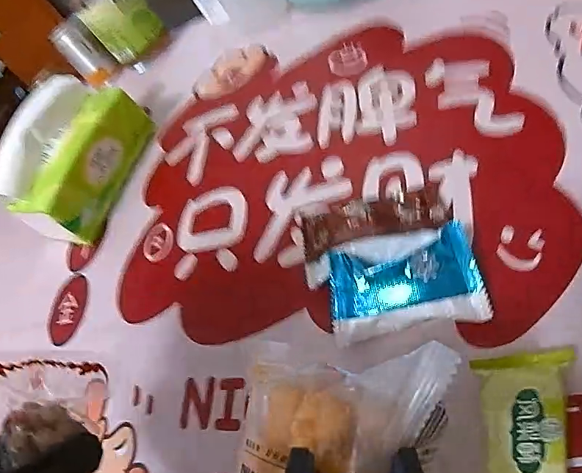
Say the depth of the point at (510, 414). (Unit: cm) Leave out the unit.
Answer: 16.6
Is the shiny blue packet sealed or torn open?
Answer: Sealed
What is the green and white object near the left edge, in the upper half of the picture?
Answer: It is a pack of tissues.
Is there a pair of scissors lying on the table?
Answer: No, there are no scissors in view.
